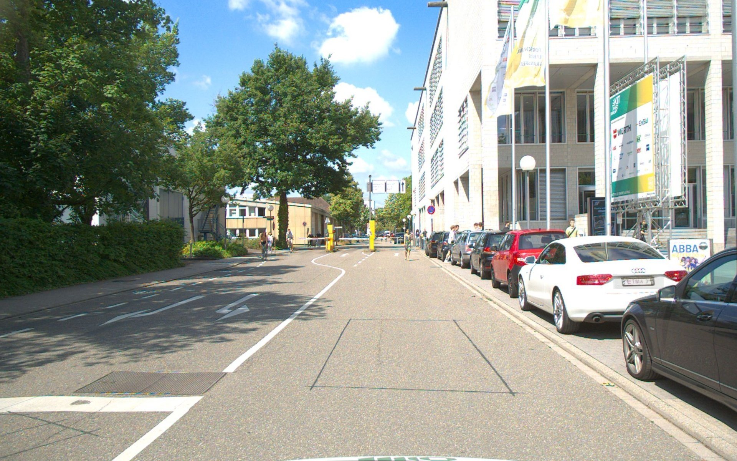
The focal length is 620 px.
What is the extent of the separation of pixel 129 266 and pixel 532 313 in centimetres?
1721

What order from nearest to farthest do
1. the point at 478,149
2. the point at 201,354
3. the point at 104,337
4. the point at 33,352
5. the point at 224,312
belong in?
the point at 201,354 → the point at 33,352 → the point at 104,337 → the point at 224,312 → the point at 478,149

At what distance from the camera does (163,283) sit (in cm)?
2165

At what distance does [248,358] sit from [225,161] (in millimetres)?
34739

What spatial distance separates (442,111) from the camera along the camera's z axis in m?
51.8

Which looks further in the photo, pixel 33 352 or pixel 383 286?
pixel 383 286

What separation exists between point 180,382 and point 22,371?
7.96 ft

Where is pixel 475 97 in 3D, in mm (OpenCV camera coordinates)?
(5775, -7053, 35547)

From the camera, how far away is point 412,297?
1502 cm

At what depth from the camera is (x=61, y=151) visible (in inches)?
725

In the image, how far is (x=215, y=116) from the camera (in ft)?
194

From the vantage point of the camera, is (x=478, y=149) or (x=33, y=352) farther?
(x=478, y=149)

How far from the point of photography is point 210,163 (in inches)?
1599

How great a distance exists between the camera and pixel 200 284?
21.1m

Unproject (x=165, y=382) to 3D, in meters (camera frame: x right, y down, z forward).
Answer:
(-2.25, 1.60, 6.67)

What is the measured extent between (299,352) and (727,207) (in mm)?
34686

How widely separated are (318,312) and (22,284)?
948 cm

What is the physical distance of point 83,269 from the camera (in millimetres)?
20244

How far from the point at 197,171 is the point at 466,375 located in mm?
34729

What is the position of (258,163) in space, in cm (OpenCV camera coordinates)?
(-1042, -539, 5541)

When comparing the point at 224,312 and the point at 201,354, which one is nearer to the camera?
the point at 201,354

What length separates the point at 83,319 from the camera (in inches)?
498

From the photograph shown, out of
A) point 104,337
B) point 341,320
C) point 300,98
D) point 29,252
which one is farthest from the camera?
point 300,98
